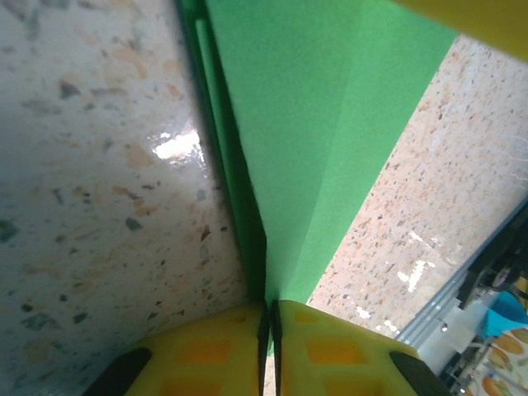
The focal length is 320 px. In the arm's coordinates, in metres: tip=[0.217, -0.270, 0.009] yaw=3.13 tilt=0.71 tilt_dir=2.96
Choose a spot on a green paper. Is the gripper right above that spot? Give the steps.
Green paper: pixel (328, 76)
Spot straight below the gripper: (265, 312)
Offset right in the picture ≈ 0.013 m
Offset up in the picture ≈ 0.064 m
Picture right, in the arm's axes = (cos(yaw), sin(yaw)) = (cos(3.13), sin(3.13)) = (-1.000, 0.012)
Picture up, in the arm's axes = (-sin(yaw), cos(yaw)) = (-0.012, -1.000)
Move = offset right × picture right + offset up × picture up = 0.013 × (-1.000, 0.012) + 0.064 × (-0.012, -1.000) = (-0.014, -0.064) m
Goal = tip + move = (0.217, -0.270) + (-0.014, -0.064) = (0.203, -0.334) m
Length of the move = √((-0.014)² + (-0.064)²) = 0.066 m
Lined up (within 0.02 m)? 0.066 ≥ 0.02, so no
